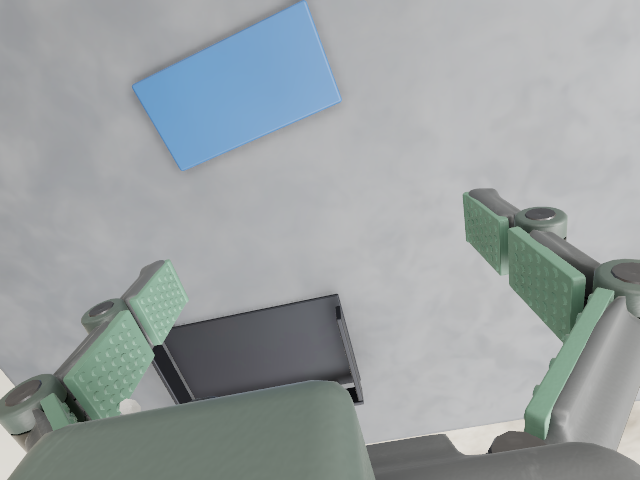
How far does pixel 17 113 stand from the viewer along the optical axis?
239 mm

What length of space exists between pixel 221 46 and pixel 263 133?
0.055 m

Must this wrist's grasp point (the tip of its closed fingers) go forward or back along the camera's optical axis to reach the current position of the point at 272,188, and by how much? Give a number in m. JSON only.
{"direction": "forward", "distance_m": 0.089}

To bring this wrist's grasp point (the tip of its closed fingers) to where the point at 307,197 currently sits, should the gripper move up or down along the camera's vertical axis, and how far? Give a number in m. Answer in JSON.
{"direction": "up", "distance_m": 0.035}

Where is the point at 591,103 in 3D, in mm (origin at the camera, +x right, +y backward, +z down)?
(177, -237, -89)

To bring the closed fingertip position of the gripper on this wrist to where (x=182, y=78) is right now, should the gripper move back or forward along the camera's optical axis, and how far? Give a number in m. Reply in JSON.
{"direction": "forward", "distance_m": 0.053}

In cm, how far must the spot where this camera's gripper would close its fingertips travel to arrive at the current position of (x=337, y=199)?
10.0

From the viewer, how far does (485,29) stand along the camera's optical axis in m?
0.219

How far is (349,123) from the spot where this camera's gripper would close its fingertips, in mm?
110

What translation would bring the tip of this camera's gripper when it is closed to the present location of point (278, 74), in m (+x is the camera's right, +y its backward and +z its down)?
(-0.024, -0.052, -0.107)

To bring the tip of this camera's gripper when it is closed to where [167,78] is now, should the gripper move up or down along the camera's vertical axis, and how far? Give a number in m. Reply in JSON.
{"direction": "up", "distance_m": 0.105}

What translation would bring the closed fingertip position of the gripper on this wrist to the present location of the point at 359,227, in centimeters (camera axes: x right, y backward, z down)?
(3.2, -10.2, -1.4)

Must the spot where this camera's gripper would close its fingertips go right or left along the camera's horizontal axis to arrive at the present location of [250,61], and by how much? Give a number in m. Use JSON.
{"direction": "left", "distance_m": 0.041}

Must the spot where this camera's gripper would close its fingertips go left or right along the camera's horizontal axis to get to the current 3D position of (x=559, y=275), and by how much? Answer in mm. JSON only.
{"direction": "right", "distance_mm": 67}

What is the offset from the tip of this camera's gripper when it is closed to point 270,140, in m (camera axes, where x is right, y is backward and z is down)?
(-0.032, -0.075, -0.072)

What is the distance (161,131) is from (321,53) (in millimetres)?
115

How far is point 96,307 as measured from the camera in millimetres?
142

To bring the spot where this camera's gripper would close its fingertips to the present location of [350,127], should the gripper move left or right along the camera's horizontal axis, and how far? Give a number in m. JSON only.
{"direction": "right", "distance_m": 0.022}

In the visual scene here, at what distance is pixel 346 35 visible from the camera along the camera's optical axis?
0.220 meters

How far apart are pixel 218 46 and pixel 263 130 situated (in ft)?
0.178
